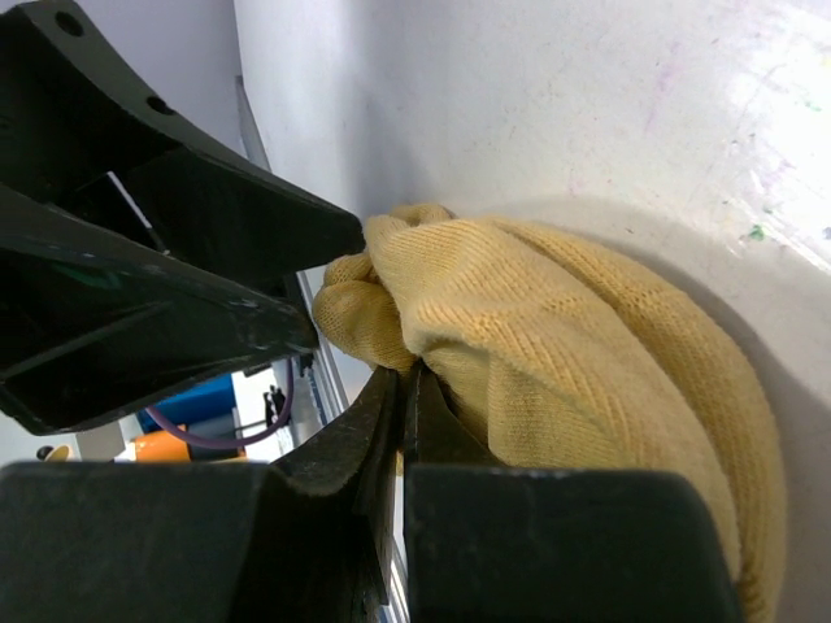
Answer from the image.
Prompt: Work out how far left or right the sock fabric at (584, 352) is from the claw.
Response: right 1 in

